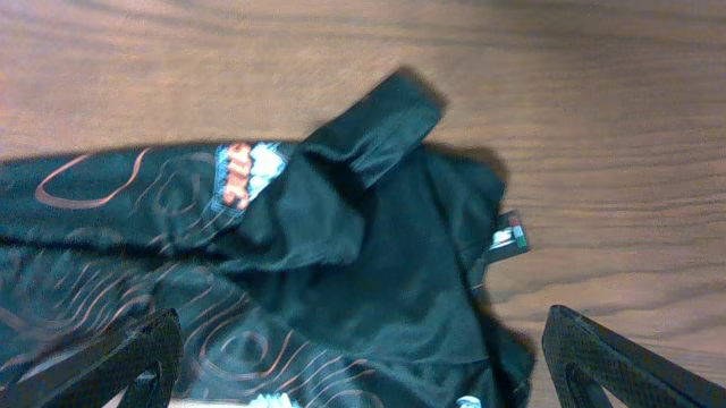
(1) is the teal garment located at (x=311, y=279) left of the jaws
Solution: Yes.
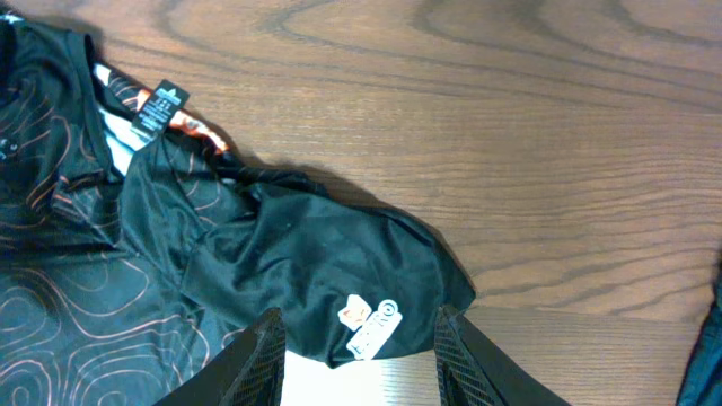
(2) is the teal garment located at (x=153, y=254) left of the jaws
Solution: Yes.
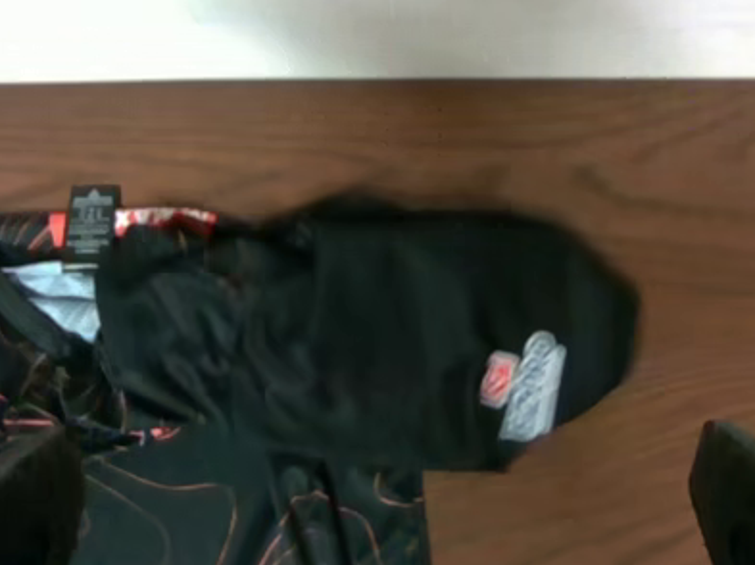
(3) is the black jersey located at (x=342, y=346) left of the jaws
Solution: Yes.
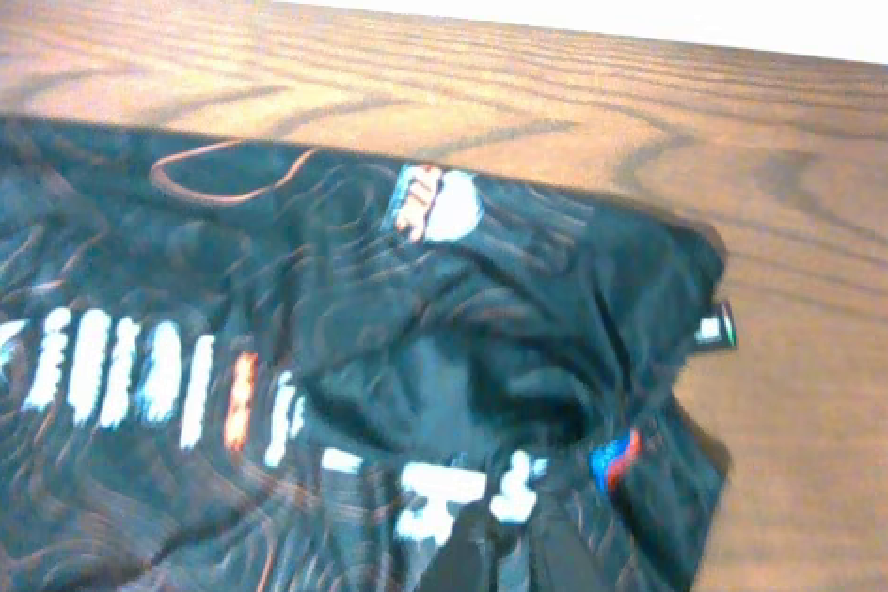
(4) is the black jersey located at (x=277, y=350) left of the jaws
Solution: Yes.
